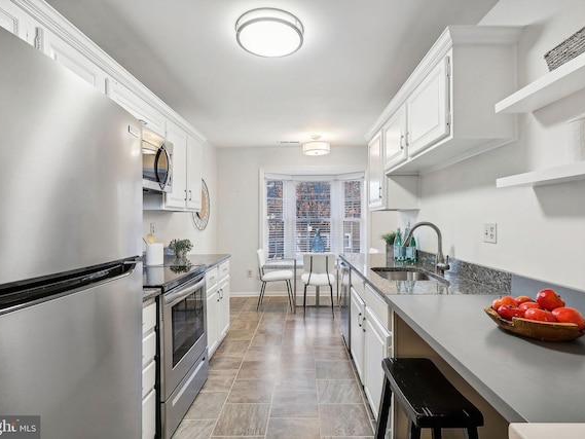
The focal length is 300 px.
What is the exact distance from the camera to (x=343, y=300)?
10.2 ft

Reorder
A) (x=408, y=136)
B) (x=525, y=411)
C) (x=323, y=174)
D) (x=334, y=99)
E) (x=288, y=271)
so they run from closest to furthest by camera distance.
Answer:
1. (x=525, y=411)
2. (x=408, y=136)
3. (x=334, y=99)
4. (x=288, y=271)
5. (x=323, y=174)

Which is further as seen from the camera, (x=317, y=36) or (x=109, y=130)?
(x=317, y=36)

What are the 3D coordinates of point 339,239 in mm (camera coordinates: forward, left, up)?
(5508, -867, -356)

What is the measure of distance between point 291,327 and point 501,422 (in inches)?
101

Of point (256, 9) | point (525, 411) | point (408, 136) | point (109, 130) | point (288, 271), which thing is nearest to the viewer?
point (525, 411)

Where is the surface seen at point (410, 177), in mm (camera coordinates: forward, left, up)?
(2813, -1110, 396)

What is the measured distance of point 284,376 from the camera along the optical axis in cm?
247

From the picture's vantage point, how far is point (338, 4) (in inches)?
65.4

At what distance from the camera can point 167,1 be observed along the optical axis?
1649 millimetres

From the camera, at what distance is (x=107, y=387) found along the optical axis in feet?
3.12

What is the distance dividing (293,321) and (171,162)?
8.04 feet

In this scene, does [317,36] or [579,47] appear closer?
[579,47]

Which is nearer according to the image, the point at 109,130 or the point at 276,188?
the point at 109,130

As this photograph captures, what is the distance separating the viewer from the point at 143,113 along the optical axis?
7.35 ft

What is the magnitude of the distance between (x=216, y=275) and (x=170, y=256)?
644mm

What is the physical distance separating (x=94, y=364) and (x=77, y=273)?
0.87ft

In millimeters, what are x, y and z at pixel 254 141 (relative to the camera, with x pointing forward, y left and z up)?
(4700, 587, 1212)

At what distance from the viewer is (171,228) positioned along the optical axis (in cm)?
345

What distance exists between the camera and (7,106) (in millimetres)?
634

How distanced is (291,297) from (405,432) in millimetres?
3491

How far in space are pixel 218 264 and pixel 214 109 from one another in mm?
1701

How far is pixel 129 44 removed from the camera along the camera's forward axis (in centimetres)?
208
